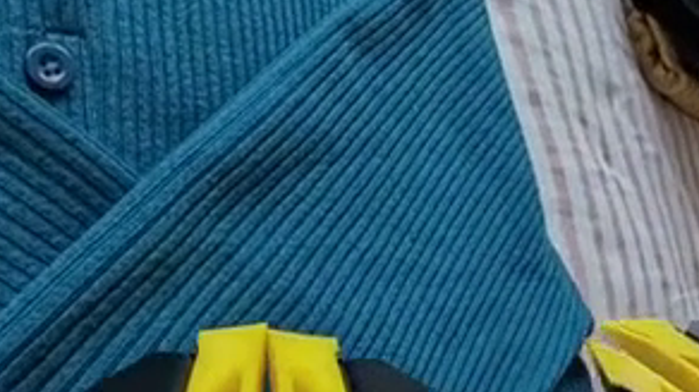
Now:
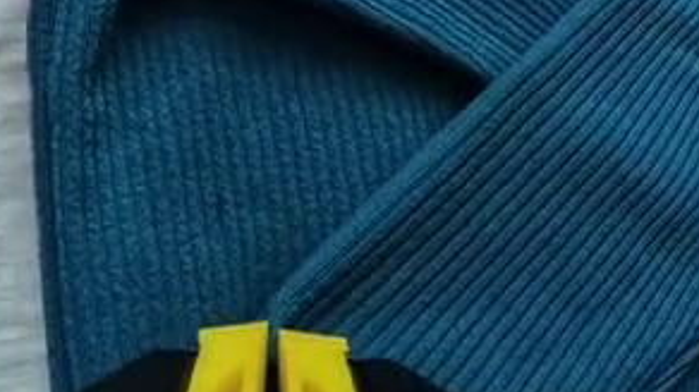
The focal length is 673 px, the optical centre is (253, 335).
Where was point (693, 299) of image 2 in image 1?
out of view
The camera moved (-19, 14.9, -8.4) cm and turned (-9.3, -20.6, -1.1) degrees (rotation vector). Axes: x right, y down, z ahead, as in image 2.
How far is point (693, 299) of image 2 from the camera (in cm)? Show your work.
Same point in image 1: out of view, so can't triangulate
Depth ≈ 26.2 cm
